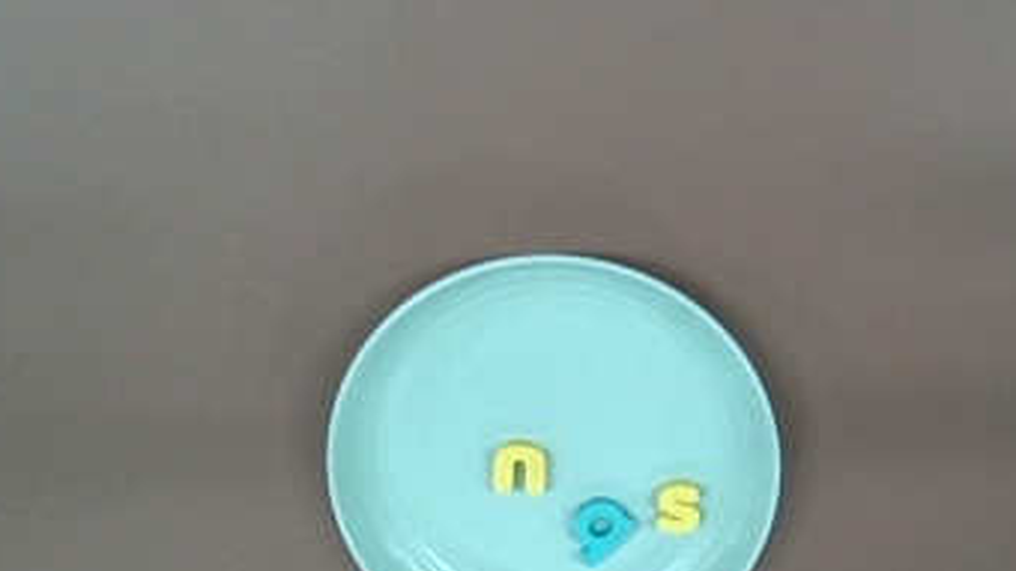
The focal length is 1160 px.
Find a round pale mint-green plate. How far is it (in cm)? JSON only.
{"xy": [578, 357], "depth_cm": 51.0}
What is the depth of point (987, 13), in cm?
46.7
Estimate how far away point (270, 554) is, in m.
0.545
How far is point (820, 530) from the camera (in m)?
0.546
